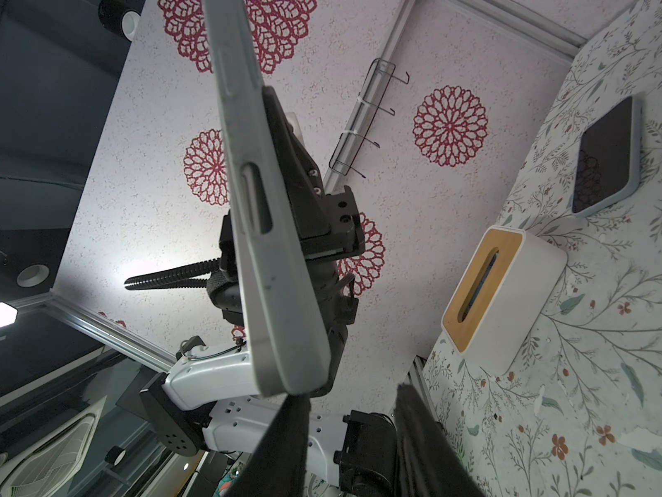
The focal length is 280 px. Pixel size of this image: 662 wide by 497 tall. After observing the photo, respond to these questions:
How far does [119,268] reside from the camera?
0.765 m

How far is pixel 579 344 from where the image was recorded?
26.7cm

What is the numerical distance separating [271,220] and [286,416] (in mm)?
50

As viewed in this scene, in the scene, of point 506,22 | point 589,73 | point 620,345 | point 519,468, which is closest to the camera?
point 620,345

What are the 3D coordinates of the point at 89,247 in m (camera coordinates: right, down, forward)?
(-0.621, -0.004, 0.770)

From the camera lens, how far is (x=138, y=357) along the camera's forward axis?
0.757 meters

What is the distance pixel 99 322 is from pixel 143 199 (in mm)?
324

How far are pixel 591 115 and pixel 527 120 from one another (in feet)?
0.742

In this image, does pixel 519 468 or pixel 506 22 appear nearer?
pixel 519 468

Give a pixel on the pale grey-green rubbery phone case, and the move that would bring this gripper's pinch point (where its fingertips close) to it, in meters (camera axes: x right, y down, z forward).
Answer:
[268,258], offset (-0.024, -0.047, -0.023)

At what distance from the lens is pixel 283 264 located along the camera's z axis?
73mm

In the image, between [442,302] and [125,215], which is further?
[125,215]

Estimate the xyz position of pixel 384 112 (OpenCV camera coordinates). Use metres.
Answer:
(0.128, -0.299, 0.642)

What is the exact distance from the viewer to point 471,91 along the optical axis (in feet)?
2.017

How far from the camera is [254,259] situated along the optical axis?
2.87 inches

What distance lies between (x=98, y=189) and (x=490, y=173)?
973mm

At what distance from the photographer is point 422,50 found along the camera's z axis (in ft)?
2.028

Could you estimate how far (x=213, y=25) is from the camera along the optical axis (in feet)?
0.298
